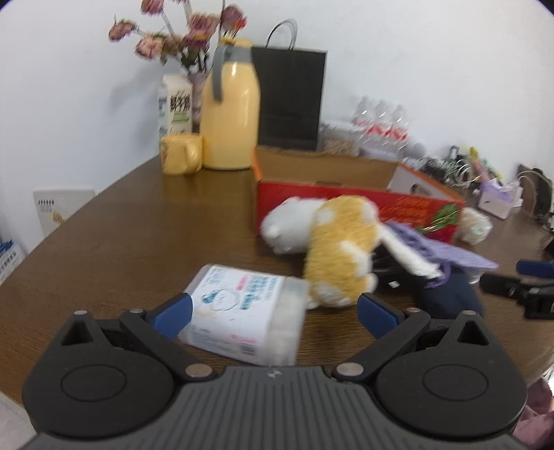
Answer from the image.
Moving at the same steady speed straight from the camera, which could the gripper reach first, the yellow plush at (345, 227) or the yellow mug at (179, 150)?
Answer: The yellow plush.
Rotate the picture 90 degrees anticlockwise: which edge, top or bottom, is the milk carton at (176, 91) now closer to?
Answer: Bottom.
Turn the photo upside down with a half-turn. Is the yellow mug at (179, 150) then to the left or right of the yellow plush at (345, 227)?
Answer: Right.
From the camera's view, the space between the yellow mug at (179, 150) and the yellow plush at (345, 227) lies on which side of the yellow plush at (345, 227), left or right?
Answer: Left.
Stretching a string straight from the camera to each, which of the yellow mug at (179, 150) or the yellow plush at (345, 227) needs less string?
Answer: The yellow plush.
